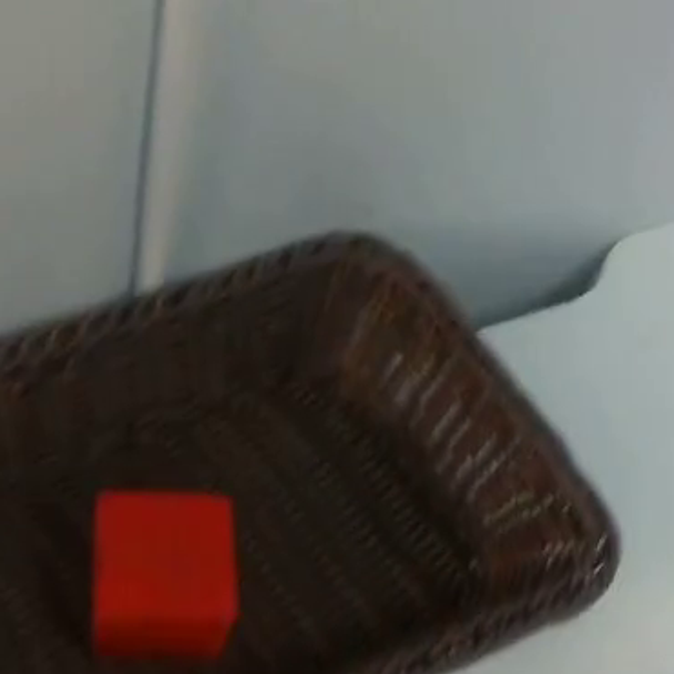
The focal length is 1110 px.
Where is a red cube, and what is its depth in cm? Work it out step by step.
Location: (166, 565)
Opposite edges: (165, 492), (165, 656)
Size in pixels = 656 - 492 = 164 px
Physical size ≈ 6.1 cm
Depth = focal length * physical size / size in pixels = 1110 * 6.1 / 164 = 41.3 cm
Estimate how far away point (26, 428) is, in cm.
45.0
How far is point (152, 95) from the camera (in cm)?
37.0
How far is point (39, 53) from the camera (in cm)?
33.4
